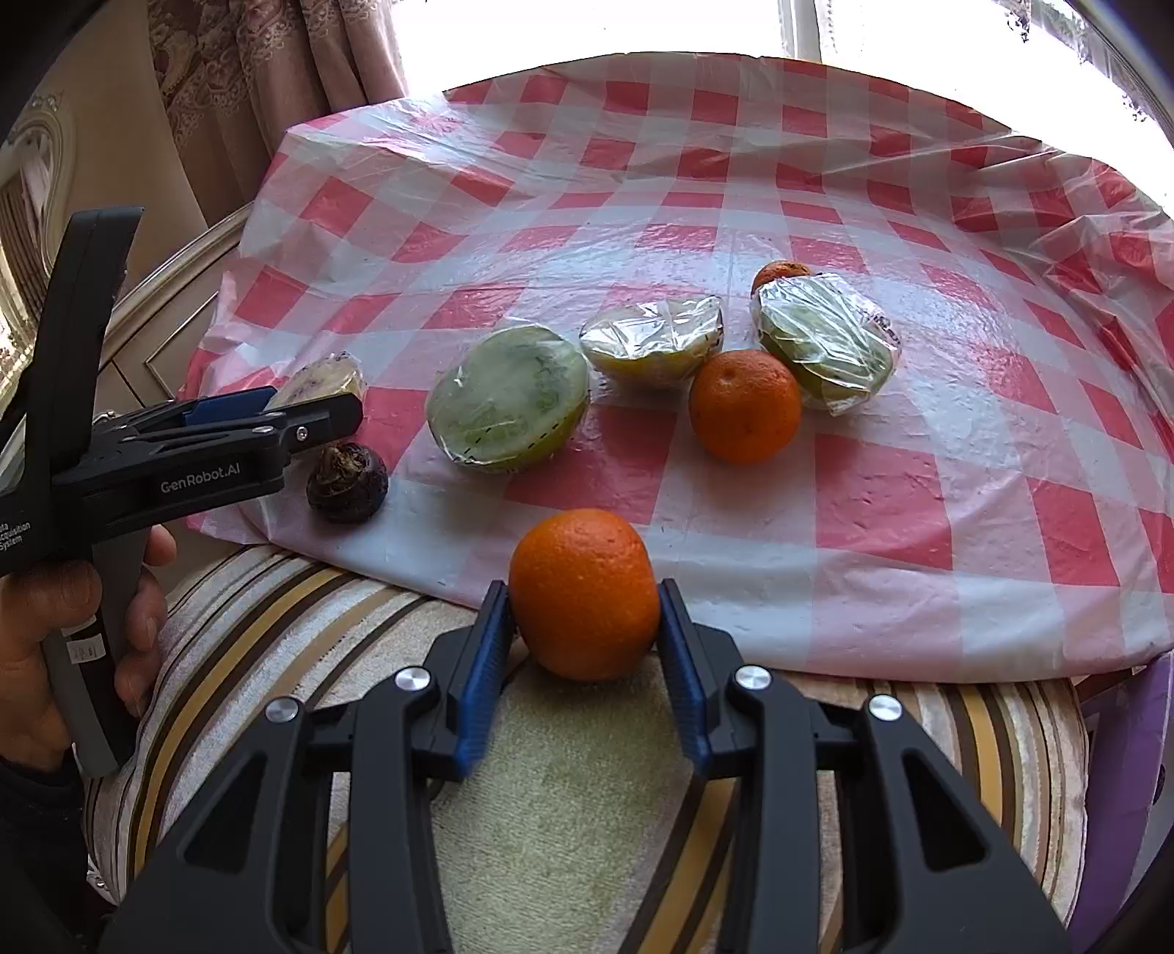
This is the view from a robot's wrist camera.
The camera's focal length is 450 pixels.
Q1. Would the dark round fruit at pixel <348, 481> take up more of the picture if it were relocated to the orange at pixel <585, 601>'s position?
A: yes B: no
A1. A: yes

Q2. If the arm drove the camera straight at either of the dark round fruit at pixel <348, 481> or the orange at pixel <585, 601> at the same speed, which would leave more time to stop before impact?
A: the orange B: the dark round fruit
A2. B: the dark round fruit

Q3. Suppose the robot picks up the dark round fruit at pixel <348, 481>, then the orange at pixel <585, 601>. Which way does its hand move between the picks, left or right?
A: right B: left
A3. A: right

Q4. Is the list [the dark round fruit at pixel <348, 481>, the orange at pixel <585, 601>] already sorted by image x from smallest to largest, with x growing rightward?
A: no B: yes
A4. B: yes

